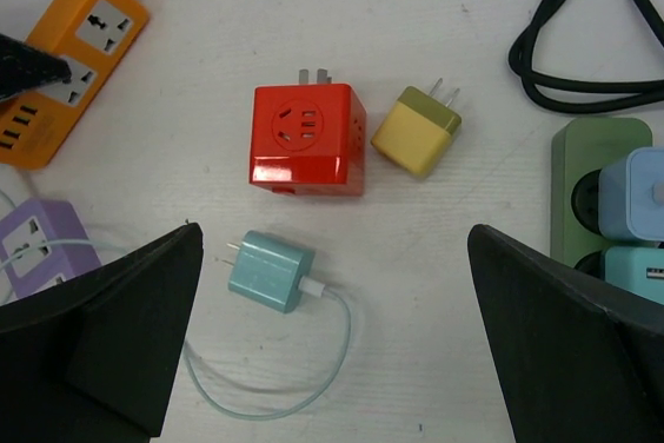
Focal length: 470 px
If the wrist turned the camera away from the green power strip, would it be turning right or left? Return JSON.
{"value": "left"}
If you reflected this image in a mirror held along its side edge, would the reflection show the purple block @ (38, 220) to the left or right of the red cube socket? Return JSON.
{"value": "right"}
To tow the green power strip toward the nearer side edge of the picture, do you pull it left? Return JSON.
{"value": "no"}
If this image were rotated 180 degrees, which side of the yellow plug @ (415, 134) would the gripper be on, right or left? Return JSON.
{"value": "right"}
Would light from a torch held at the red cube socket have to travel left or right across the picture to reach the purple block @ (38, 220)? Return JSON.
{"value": "left"}
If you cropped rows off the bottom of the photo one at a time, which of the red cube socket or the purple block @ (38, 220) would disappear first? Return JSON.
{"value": "the purple block"}
